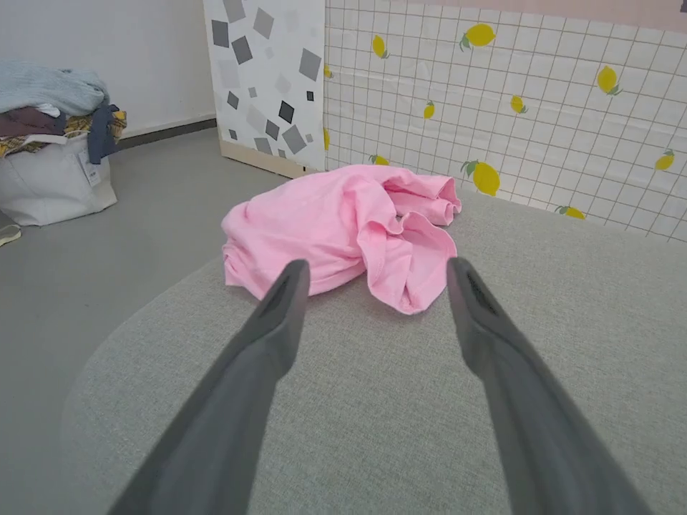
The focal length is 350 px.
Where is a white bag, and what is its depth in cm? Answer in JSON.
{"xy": [44, 189], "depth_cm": 97.2}
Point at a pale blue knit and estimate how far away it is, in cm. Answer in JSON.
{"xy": [16, 86], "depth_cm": 86.4}
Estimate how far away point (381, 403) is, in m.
0.228
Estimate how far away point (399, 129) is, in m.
1.056
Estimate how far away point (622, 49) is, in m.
0.725
